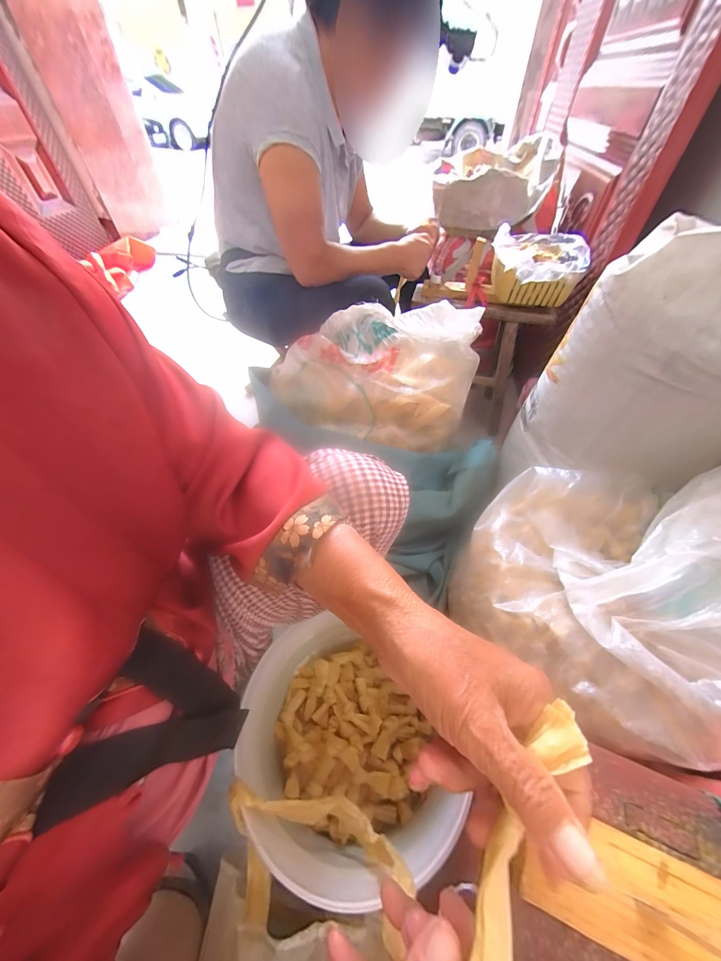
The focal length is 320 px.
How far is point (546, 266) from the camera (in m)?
0.710
